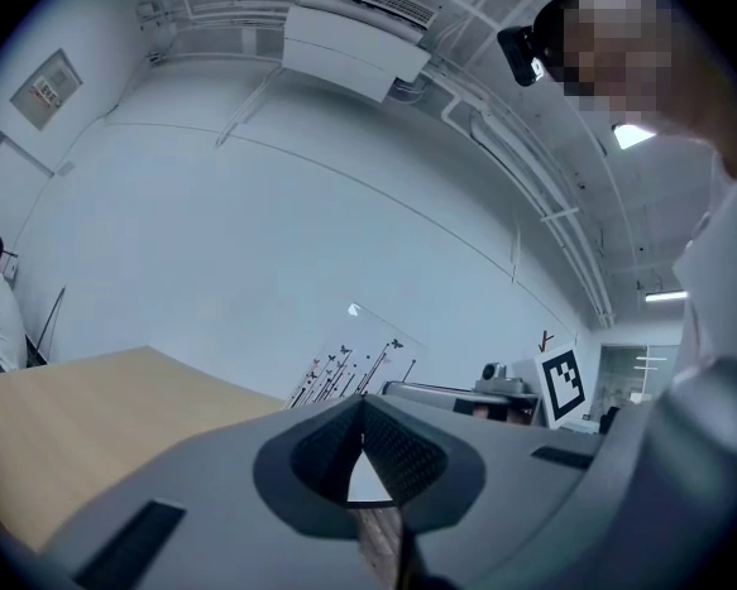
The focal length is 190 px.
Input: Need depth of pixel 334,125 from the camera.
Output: 1.087 m.
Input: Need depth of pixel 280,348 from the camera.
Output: 0.876 m.
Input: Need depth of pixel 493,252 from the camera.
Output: 1.500 m.
